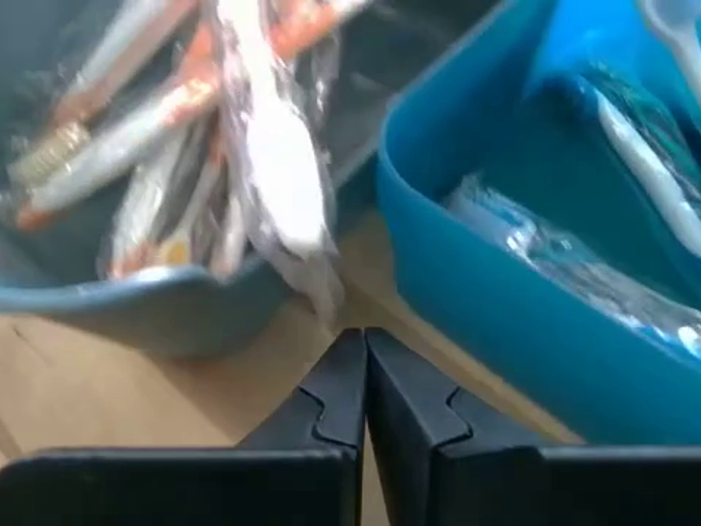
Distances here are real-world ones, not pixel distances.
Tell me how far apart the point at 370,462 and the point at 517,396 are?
47 millimetres

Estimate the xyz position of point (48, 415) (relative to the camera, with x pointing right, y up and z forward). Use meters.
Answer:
(-0.091, -0.046, 0.136)

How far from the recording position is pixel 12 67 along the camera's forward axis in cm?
15.3

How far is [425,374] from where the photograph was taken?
8.0 centimetres

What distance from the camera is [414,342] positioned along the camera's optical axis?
0.487ft

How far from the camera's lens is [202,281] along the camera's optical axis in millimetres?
81

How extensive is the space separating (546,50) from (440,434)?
0.150 meters

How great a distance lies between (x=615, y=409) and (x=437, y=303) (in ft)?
0.159

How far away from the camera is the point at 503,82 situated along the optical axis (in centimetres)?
14.8

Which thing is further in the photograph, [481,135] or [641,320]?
[481,135]

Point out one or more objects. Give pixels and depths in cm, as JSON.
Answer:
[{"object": "grey bin", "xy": [67, 298], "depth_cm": 6.9}]

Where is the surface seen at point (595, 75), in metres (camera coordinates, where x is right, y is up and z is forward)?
(0.083, 0.064, 0.166)

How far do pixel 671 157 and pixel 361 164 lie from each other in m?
0.103

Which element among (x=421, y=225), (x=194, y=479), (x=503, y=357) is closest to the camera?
(x=194, y=479)

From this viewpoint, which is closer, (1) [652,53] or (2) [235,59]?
(2) [235,59]

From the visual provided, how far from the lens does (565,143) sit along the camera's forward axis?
17.4cm

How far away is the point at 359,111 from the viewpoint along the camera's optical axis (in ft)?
0.618

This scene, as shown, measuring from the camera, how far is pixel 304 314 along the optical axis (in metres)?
0.152
